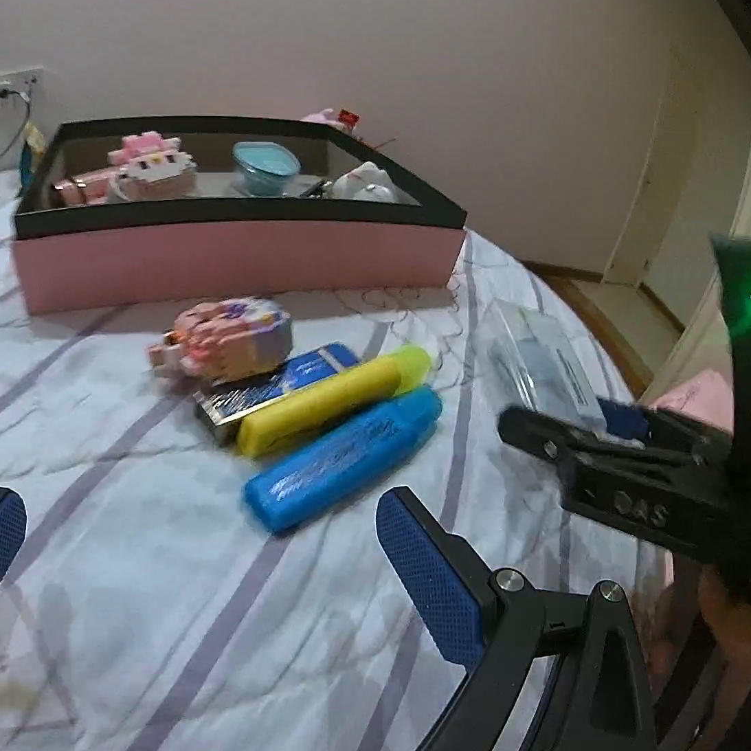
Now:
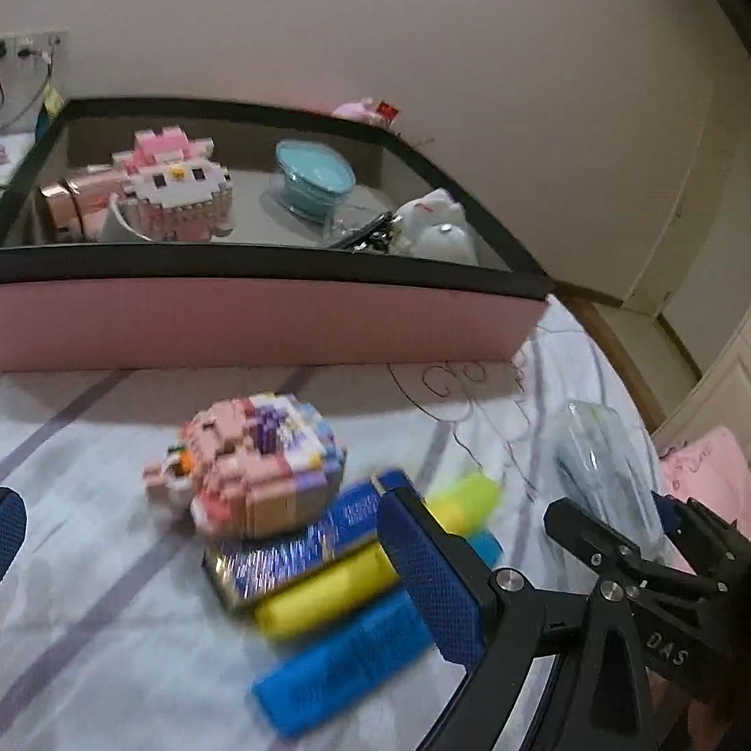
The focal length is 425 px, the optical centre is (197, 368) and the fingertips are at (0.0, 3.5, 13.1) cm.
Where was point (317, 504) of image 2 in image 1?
[274, 351]
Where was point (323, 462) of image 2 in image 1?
[272, 319]
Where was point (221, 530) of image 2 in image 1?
[203, 367]
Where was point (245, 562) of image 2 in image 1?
[226, 397]
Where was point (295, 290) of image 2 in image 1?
[247, 229]
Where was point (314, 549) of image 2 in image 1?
[276, 389]
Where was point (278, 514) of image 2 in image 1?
[243, 352]
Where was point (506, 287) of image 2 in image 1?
[422, 219]
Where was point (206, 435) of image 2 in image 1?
[189, 318]
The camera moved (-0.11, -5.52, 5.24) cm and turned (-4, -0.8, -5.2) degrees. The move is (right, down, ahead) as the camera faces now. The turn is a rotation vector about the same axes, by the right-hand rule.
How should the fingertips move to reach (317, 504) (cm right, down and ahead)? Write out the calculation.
Match in image 1: (274, 351)
Lens distortion: small
Without the rotation = (274, 351) rotated by (4, 0.8, 5.2) degrees = (283, 328)
Parallax in y = 328 − 504 = -176 px
Pixels from centre = 328 − 368 = -40 px
Depth = (focal length × move down − pixels from centre × move ahead) / parallax = (425 × (-5.52) − (-40) × 5.24) / (-176) = (-2346 − (-209.6)) / (-176) = -2136.4 / (-176) = 12.1 cm
Right of the camera ≈ 3.7 cm
Down from the camera ≈ 4.2 cm
From the fingertips = (right, down, depth) − fingertips = (3.7, 4.2, 12.1) − (0.0, 3.5, 13.1) = (3.7, 0.7, -1.0) cm
Between the fingers? maybe
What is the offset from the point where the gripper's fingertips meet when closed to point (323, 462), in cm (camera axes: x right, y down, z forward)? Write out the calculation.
Match in image 1: (272, 319)
Lens distortion: small
Without the rotation = (272, 319) rotated by (4, 0.8, 5.2) degrees = (284, 296)
Parallax in y = 296 − 462 = -166 px
Pixels from centre = 296 − 368 = -72 px
Depth = (focal length × move down − pixels from centre × move ahead) / parallax = (425 × (-5.52) − (-72) × 5.24) / (-166) = (-2346 − (-377.28)) / (-166) = -1968.72 / (-166) = 11.9 cm
Right of the camera ≈ 3.7 cm
Down from the camera ≈ 2.8 cm
From the fingertips = (right, down, depth) − fingertips = (3.7, 2.8, 11.9) − (0.0, 3.5, 13.1) = (3.7, -0.7, -1.2) cm
Between the fingers? maybe
